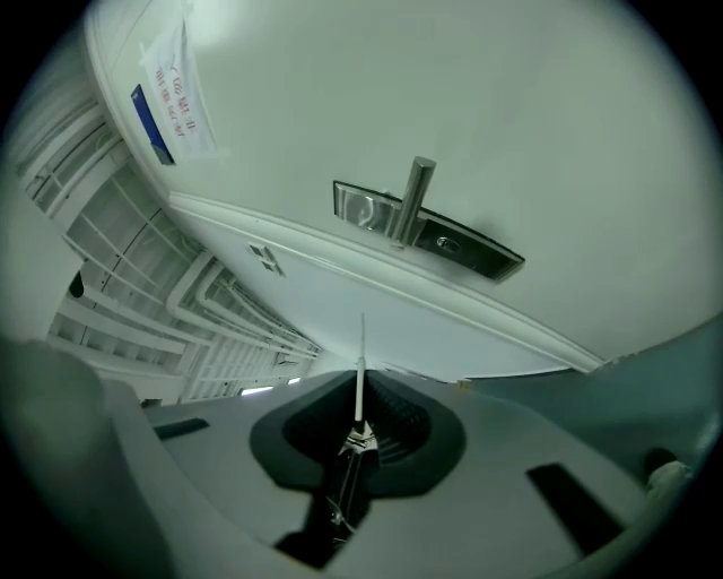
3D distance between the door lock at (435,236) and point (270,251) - 58.4 cm.
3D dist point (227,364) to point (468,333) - 299.9 cm.
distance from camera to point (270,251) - 59.7 cm.
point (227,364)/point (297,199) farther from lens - Point (227,364).
